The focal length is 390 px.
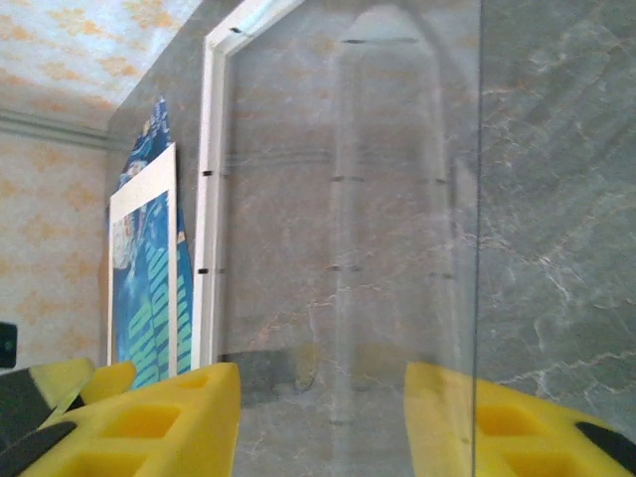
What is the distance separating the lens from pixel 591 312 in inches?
5.36

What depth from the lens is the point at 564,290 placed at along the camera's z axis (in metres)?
0.14

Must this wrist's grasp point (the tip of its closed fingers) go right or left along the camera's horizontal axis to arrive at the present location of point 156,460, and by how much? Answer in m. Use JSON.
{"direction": "left", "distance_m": 0.024}

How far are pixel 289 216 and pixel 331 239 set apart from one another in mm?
47

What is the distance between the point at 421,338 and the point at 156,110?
47.1cm

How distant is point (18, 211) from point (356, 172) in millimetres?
743

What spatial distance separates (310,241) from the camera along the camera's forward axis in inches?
10.07

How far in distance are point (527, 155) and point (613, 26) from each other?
0.164 ft

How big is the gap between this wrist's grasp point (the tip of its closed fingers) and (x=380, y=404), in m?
0.13

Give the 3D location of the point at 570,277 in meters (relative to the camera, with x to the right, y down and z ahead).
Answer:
(0.092, 0.016, 0.142)

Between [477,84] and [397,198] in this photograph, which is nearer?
[477,84]

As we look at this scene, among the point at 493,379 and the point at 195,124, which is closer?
the point at 493,379

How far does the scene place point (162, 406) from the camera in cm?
7.1

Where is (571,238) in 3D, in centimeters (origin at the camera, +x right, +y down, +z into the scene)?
(9.2, 0.1, 14.2)

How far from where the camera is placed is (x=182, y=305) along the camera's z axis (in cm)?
40.4

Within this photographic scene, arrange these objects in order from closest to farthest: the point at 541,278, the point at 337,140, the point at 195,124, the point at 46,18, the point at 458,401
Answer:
the point at 458,401, the point at 541,278, the point at 337,140, the point at 195,124, the point at 46,18

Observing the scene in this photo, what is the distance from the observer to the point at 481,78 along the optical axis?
0.17m

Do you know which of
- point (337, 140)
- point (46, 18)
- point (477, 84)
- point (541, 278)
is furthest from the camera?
point (46, 18)

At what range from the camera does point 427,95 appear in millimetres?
193

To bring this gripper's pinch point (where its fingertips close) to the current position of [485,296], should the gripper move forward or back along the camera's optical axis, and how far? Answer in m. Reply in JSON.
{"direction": "forward", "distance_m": 0.072}

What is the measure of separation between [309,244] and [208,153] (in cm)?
13.4

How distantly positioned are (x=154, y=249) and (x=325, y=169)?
0.32 m

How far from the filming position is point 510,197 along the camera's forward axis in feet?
0.52

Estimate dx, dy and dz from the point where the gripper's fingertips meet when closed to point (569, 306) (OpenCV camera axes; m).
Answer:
(0.091, -0.009, 0.048)

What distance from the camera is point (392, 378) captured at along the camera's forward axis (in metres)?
0.20

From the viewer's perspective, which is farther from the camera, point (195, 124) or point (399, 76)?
point (195, 124)

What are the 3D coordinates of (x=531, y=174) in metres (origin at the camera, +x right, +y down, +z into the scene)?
(0.084, -0.024, 0.154)
